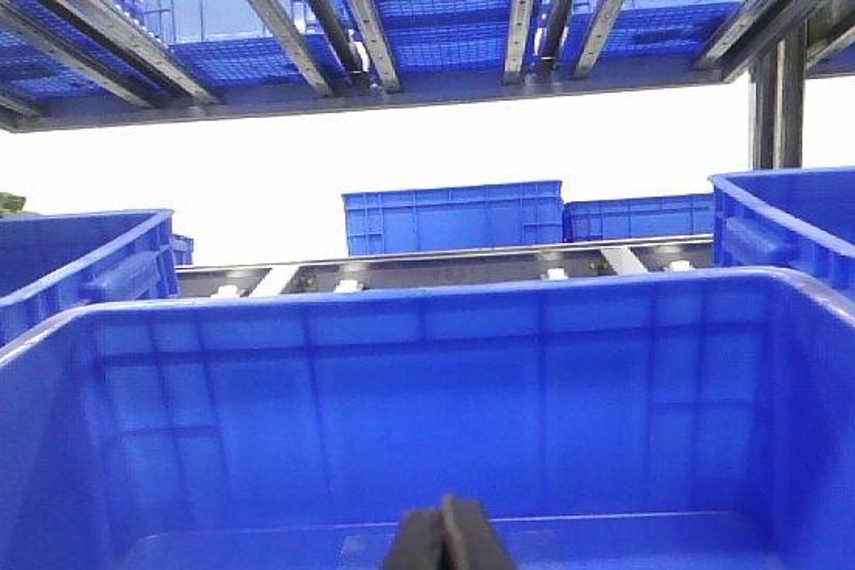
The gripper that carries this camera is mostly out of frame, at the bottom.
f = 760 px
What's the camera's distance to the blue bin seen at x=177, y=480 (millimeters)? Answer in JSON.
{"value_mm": 494}
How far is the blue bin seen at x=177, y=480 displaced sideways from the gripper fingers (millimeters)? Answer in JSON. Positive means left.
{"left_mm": 168}
